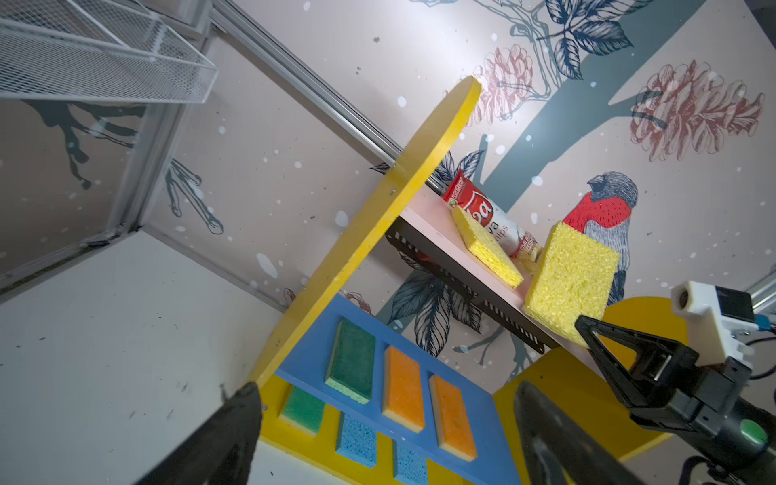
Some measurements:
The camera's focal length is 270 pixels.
Q: If the yellow sponge at (578, 263) were turned to face toward the green sponge at (348, 374), which way would it face in the image, right or left?
A: Left.
Q: Which side should I shove the yellow sponge at (578, 263) from, right or left, so it slides out of the frame across the closer side edge?
A: Left.
